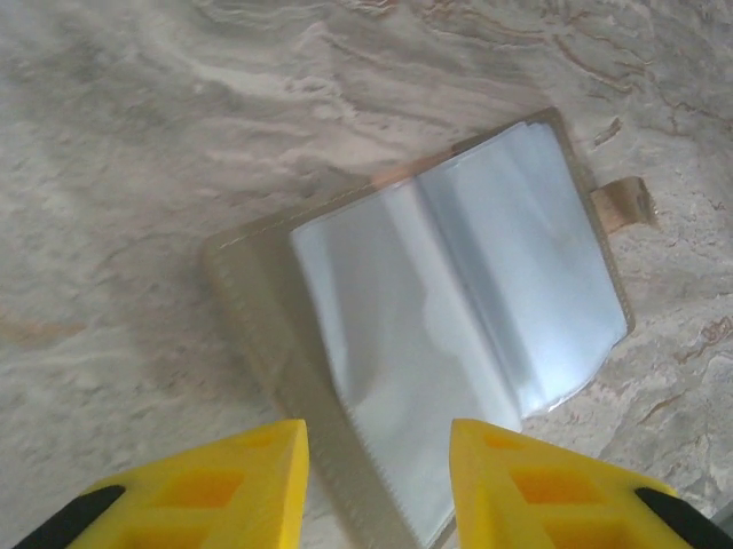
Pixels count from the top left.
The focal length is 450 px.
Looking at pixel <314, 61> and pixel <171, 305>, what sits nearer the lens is pixel <171, 305>.
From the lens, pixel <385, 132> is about 6 inches away.
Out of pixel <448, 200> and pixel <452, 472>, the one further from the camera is pixel <448, 200>.
